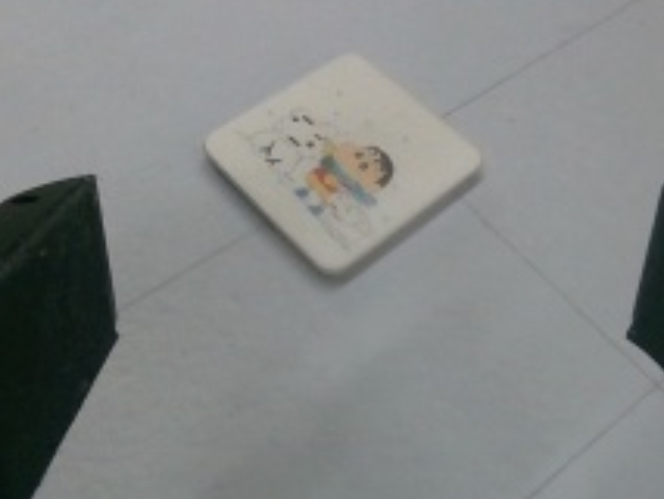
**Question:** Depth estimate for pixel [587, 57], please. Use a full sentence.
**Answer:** Pixel [587, 57] sits 8.3 inches from the camera.

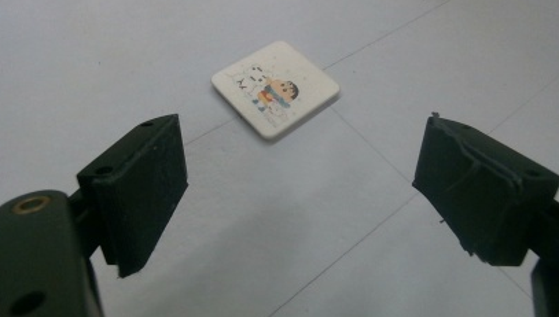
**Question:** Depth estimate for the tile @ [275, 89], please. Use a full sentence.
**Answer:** The tile @ [275, 89] sits 6.8 inches from the camera.

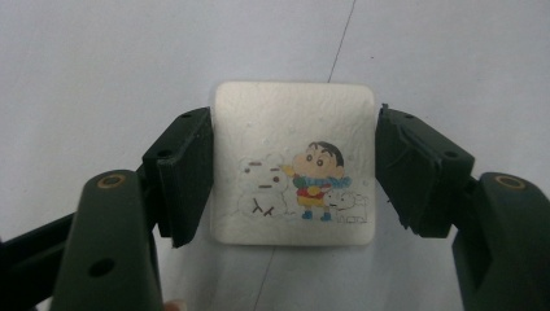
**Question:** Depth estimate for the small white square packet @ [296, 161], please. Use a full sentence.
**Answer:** The small white square packet @ [296, 161] sits 3.5 inches from the camera.

